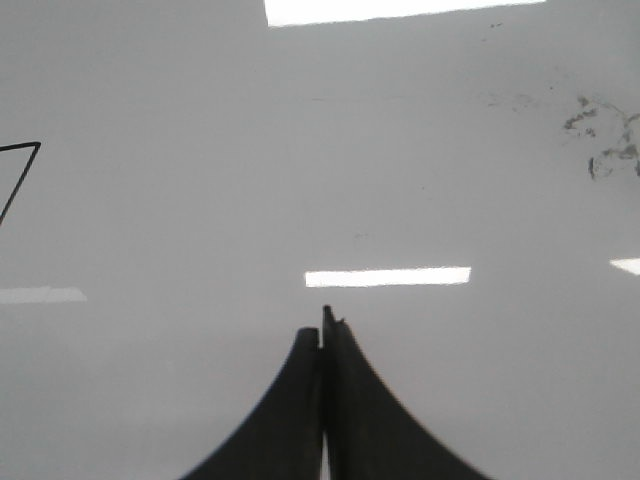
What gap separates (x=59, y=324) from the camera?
340mm

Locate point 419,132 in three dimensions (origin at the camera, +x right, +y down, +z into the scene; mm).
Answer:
(69, -65, 334)

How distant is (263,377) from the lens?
12.79 inches

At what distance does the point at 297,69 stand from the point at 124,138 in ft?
0.431

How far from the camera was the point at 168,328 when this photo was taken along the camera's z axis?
33.3 centimetres

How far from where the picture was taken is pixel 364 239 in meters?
0.331

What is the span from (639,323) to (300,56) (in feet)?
0.920

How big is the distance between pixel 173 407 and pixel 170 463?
0.035 meters

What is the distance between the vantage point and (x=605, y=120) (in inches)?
12.79

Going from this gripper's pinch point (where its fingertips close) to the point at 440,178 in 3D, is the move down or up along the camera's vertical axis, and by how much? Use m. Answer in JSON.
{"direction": "up", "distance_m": 0.065}

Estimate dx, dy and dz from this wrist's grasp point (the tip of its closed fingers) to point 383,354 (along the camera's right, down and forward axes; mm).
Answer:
(41, 50, 206)

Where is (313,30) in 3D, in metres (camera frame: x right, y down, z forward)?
(-0.002, -0.138, 0.345)

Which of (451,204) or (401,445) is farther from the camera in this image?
(451,204)

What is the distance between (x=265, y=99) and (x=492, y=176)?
163mm

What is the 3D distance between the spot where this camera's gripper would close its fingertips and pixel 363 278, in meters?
0.213

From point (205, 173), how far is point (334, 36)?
0.131 meters

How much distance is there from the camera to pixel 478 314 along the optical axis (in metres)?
0.320

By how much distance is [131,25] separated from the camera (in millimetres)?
355

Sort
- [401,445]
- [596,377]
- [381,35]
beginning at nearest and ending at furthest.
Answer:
[401,445] → [596,377] → [381,35]

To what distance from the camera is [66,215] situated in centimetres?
34.9

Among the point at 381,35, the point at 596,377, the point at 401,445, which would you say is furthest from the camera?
the point at 381,35

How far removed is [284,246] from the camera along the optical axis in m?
0.334

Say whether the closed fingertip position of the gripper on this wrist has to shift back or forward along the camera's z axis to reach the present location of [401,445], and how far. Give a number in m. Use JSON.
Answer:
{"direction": "back", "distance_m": 0.049}

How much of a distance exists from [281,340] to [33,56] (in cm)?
27.2

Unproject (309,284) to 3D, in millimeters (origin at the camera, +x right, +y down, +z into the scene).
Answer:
(-5, 38, 330)

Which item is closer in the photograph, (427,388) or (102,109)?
(427,388)
